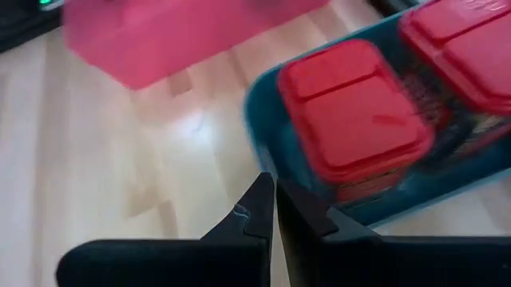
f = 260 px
Relative to the red lid seen at (x=366, y=136), is the small teal tray seen at (x=425, y=186) up or down in the image? Answer: down
Would the gripper, opening to 0.069 meters, be wide enough for the red lid seen at (x=366, y=136)? Answer: yes
State which way the small teal tray seen at (x=425, y=186) must move sideways for it to be horizontally centred in the photo. Answer: left
When the small teal tray seen at (x=425, y=186) is moved over to the red lid seen at (x=366, y=136), does it end up farther from the camera or closer to it? Answer: closer
